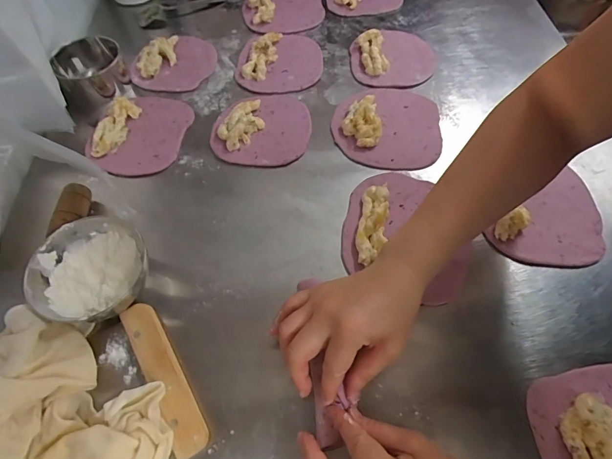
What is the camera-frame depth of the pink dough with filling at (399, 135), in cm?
50.0
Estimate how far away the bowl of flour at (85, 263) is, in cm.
37.8
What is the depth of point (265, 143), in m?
0.49
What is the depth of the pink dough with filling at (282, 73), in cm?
58.0
